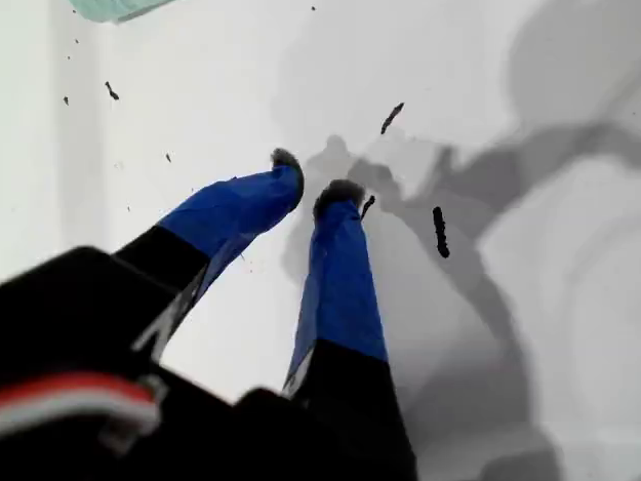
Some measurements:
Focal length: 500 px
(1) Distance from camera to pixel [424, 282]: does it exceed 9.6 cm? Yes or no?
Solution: Yes.
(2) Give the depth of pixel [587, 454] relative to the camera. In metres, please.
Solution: 0.163 m from the camera.
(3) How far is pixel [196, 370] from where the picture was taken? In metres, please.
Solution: The camera is 0.241 m from pixel [196, 370].
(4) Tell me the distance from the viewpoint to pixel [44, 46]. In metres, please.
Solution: About 0.251 m from the camera.
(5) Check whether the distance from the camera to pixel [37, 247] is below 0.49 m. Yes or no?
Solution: Yes.
